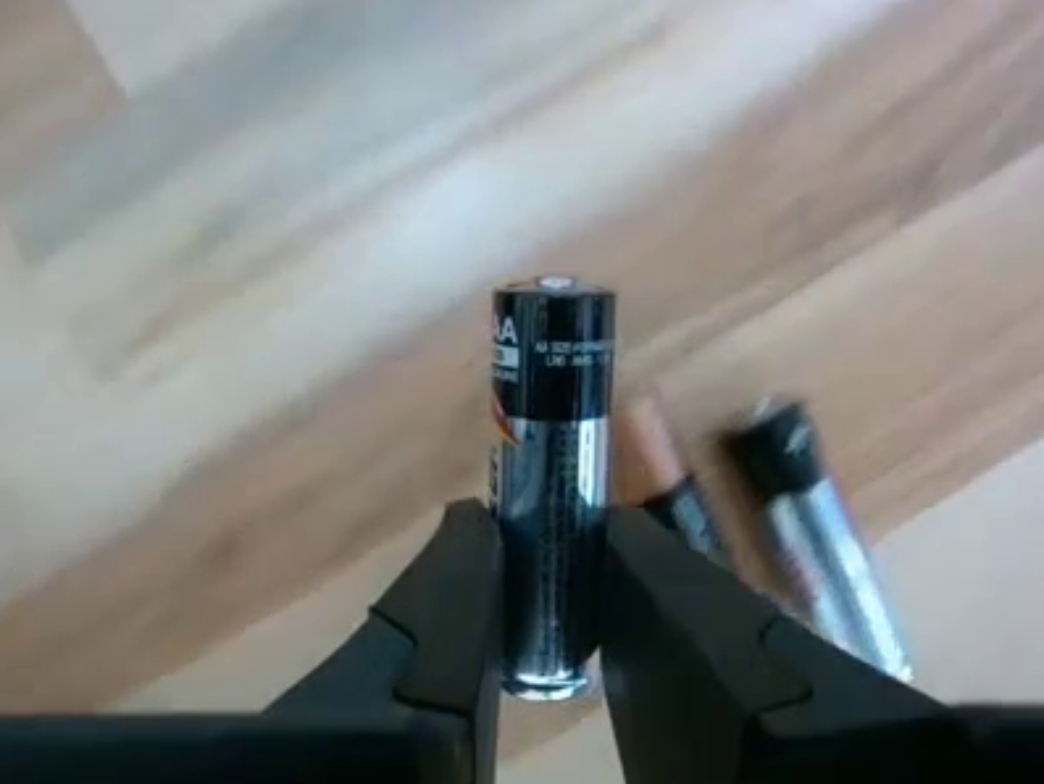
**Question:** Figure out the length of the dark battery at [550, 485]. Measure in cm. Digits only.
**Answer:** 4.6

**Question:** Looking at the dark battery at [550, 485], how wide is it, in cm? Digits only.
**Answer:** 1.3

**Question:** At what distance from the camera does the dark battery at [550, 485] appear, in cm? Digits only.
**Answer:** 9.3

